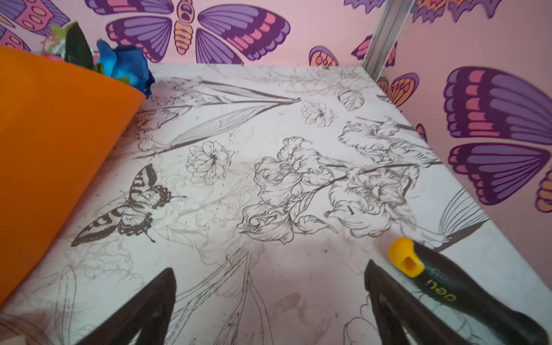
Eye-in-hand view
1. What depth would a depth sensor at the camera report for the spot at pixel column 127, row 99?
21.2 cm
2. depth from camera for the spot at pixel column 351, row 279
15.9 cm
3. Between the spot at pixel column 94, row 296 and the spot at pixel column 251, row 59, how much farther out is the latter?
28.1 cm
